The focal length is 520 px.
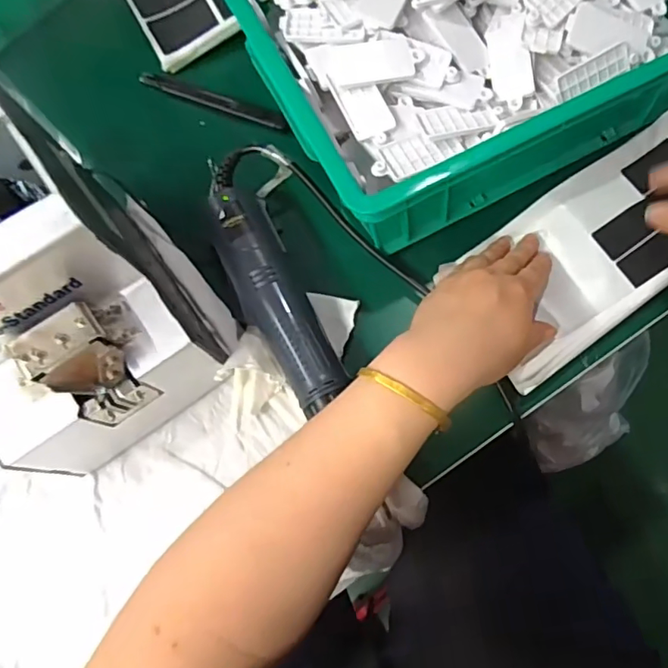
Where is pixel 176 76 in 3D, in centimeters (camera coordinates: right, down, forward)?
(-13.0, -22.6, 51.9)

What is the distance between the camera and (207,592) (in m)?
0.250

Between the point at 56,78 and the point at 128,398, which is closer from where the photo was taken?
the point at 128,398

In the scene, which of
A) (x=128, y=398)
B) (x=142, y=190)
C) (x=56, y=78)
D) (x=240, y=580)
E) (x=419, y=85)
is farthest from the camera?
(x=56, y=78)

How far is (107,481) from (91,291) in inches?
5.72

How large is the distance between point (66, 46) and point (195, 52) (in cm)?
11.4

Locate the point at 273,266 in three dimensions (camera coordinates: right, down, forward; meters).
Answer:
(-0.038, -0.048, 0.404)

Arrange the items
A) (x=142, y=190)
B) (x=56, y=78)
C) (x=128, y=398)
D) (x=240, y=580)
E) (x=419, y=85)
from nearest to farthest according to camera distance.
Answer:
(x=240, y=580) → (x=128, y=398) → (x=419, y=85) → (x=142, y=190) → (x=56, y=78)

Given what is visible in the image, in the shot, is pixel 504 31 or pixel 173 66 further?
pixel 173 66

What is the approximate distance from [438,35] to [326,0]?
9.1 centimetres

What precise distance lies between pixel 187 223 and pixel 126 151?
9.1cm

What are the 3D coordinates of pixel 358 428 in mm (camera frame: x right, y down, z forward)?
(16, 51, 277)

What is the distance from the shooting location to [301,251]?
43.1 cm

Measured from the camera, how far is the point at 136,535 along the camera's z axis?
1.300 ft

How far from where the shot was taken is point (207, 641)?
24.5 cm

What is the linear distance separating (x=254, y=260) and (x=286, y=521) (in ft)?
0.667

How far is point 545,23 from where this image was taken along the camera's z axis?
382 millimetres

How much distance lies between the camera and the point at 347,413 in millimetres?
287

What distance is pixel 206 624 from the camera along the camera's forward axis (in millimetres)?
246

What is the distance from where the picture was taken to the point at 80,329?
0.340 metres

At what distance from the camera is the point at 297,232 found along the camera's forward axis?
44.1 centimetres

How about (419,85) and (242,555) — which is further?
(419,85)

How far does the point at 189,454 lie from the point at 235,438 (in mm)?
34
